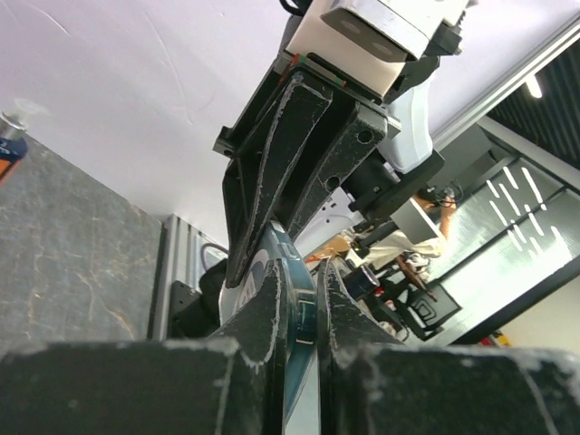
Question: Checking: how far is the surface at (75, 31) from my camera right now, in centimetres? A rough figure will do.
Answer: 64 cm.

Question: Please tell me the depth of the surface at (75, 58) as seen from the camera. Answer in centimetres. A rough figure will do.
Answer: 66 cm.

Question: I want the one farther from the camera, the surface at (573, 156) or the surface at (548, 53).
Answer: The surface at (573, 156).

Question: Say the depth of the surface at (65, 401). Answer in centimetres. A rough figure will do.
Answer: 3 cm.

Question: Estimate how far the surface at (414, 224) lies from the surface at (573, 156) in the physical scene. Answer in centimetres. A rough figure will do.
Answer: 380 cm.

